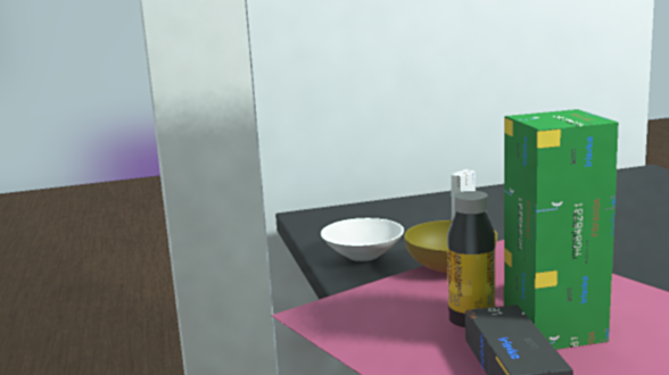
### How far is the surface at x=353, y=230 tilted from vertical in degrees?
42

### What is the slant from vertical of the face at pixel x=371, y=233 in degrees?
46

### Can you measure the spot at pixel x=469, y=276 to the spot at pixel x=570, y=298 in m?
0.09

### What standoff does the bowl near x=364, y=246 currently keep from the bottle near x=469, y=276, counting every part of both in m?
0.14

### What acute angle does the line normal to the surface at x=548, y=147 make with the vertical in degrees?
90

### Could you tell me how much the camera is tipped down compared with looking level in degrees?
15

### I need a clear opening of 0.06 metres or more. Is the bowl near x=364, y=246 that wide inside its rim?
Yes.

